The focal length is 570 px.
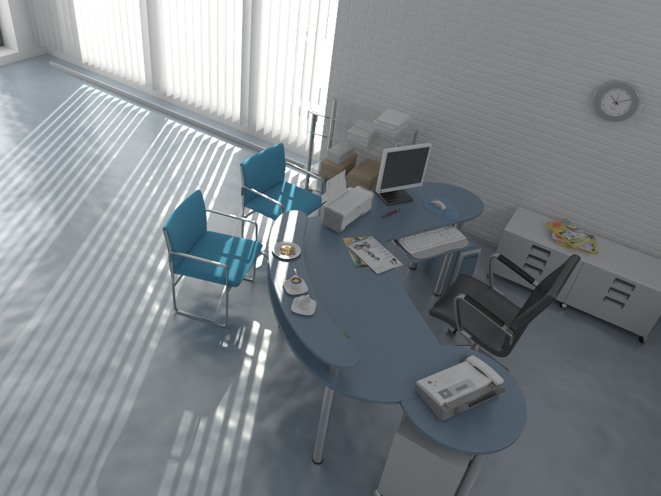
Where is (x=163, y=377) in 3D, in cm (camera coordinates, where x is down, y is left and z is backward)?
(80, 103, -353)

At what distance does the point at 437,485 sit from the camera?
107 inches

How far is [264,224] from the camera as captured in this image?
4905 millimetres

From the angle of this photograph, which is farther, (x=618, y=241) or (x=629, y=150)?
(x=618, y=241)

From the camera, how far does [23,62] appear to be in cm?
692

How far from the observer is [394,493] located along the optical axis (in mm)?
2948

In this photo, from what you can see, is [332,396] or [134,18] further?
[134,18]

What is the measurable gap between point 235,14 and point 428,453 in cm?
432

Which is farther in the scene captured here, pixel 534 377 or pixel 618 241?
pixel 618 241

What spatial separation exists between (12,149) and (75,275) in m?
2.01

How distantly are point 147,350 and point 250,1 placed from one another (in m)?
3.37

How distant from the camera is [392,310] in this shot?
3.13 metres

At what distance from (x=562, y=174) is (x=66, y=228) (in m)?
3.92

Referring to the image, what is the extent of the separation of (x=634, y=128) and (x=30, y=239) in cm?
452

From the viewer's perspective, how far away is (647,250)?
14.4 ft

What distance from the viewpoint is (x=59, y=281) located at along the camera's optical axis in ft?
13.4

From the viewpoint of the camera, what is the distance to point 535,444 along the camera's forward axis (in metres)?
3.46

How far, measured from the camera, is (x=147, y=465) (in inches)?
121

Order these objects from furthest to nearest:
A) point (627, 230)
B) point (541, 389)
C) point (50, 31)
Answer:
point (50, 31), point (627, 230), point (541, 389)

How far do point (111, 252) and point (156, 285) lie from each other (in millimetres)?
524

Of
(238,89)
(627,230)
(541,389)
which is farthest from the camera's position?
(238,89)

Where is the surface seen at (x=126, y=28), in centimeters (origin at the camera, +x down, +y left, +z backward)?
(-237, 220, -619)

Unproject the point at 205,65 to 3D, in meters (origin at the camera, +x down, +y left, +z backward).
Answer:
(-1.87, 1.28, -5.86)
